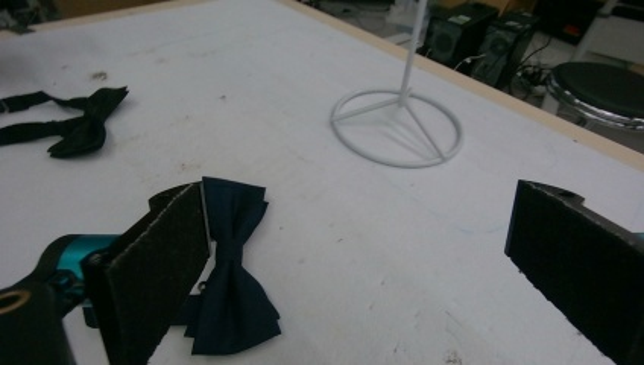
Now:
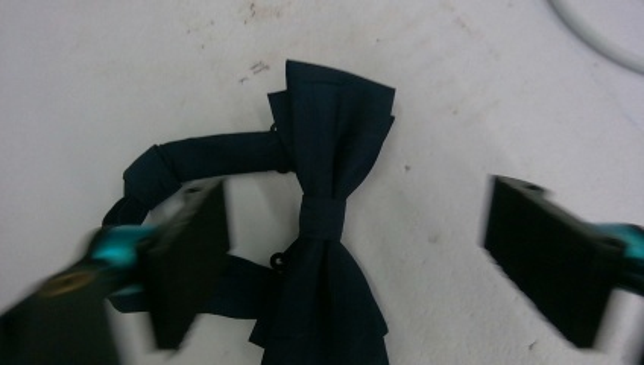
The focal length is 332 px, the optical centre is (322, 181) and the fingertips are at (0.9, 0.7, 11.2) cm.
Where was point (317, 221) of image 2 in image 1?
[225, 251]
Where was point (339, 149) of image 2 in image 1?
[236, 218]
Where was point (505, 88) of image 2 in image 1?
[329, 182]
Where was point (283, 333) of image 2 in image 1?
[206, 324]
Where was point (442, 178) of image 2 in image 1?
[302, 229]
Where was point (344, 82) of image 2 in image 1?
[235, 186]
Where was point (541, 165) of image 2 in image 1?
[356, 213]
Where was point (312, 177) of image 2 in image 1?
[220, 230]
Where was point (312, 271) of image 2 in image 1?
[223, 279]
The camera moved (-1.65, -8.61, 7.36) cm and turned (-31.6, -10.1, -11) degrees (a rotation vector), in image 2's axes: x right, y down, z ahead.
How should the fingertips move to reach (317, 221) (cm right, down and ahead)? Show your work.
Same point in image 1: (225, 251)
Lens distortion: small
With the camera's turn undone = (225, 251) rotated by (31.6, 10.1, 11) degrees = (290, 49)
Disparity in y = 49 - 221 = -172 px
Pixels from centre = 49 - 181 = -132 px
Depth = (focal length × move down - pixels from centre × move ahead) / disparity = (332 × (-8.61) - (-132) × 7.36) / (-172) = (-2858.52 - (-971.52)) / (-172) = -1887 / (-172) = 11.0 cm
Right of the camera = (x - centre x) × depth / focal length = (317 - 322) × 11.0 / 332 = -0.2 cm
Down from the camera = (y - centre y) × depth / focal length = (221 - 181) × 11.0 / 332 = 1.3 cm
Offset = (right, down, depth) - fingertips = (-0.2, 1.3, 11.0) - (0.9, 0.7, 11.2) = (-1.1, 0.6, -0.2) cm
Is that point where the fingertips would close? yes
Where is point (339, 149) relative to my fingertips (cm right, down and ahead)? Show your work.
Same point in image 1: (236, 218)
Lens distortion: small
With the camera's turn undone = (236, 218) rotated by (31.6, 10.1, 11) degrees = (305, 14)
Disparity in y = 14 - 149 = -135 px
Pixels from centre = 14 - 181 = -167 px
Depth = (focal length × move down - pixels from centre × move ahead) / disparity = (332 × (-8.61) - (-167) × 7.36) / (-135) = (-2858.52 - (-1229.12)) / (-135) = -1629.4 / (-135) = 12.1 cm
Right of the camera = (x - centre x) × depth / focal length = (339 - 322) × 12.1 / 332 = 0.6 cm
Down from the camera = (y - centre y) × depth / focal length = (149 - 181) × 12.1 / 332 = -1.2 cm
Offset = (right, down, depth) - fingertips = (0.6, -1.2, 12.1) - (0.9, 0.7, 11.2) = (-0.3, -1.9, 0.9) cm
Is that point where the fingertips would close? maybe
